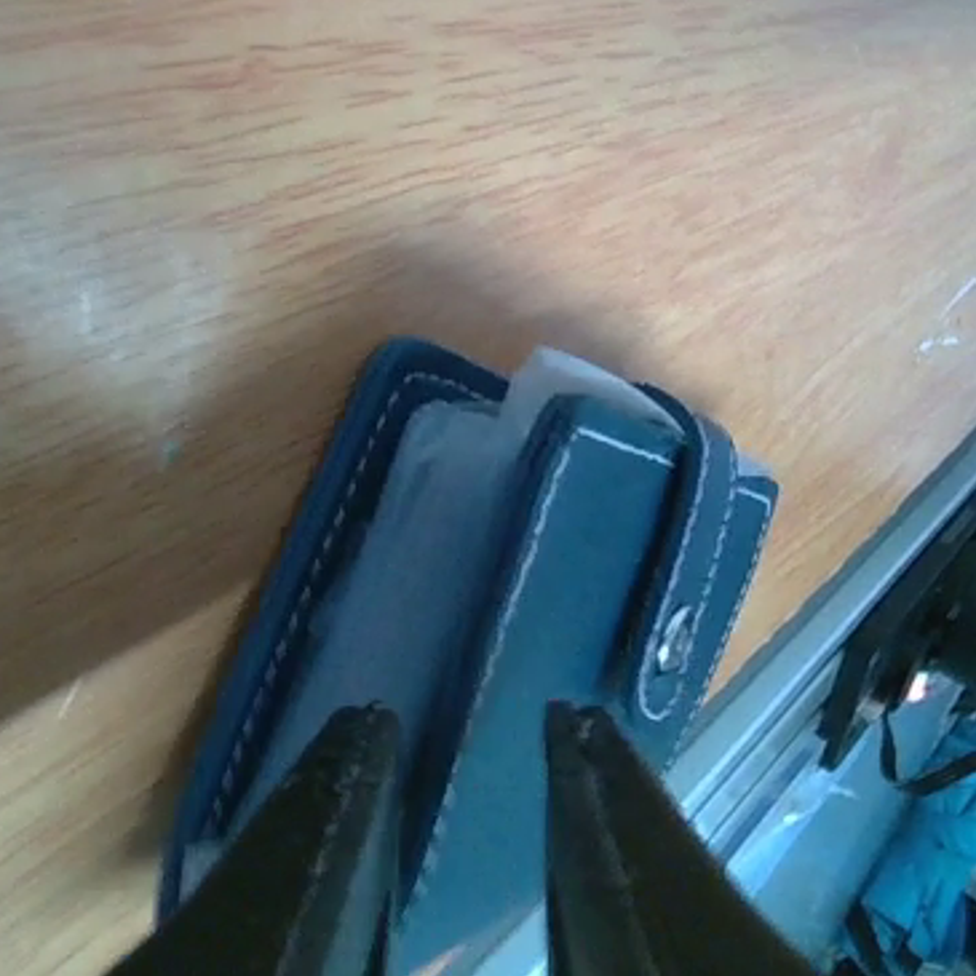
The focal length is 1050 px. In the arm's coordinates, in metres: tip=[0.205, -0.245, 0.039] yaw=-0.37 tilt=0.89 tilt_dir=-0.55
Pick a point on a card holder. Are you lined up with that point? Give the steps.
Card holder: at (584, 570)
Going straight down, the gripper lands at: (424, 727)
Gap right in the picture ≈ 0.021 m
Gap up in the picture ≈ 0.006 m
Picture right, in the arm's axes = (cos(yaw), sin(yaw)) = (cos(-0.37), sin(-0.37)) = (0.932, -0.362)
Picture up, in the arm's axes = (-sin(yaw), cos(yaw)) = (0.362, 0.932)
Move = gap right · picture right + gap up · picture up = 0.021 · (0.932, -0.362) + 0.006 · (0.362, 0.932) = (0.022, -0.002) m
Goal = tip + move = (0.205, -0.245) + (0.022, -0.002) = (0.227, -0.247) m
Length of the move = √(0.022² + (-0.002)²) = 0.022 m
Lined up (within 0.02 m)? 0.022 ≥ 0.02, so no
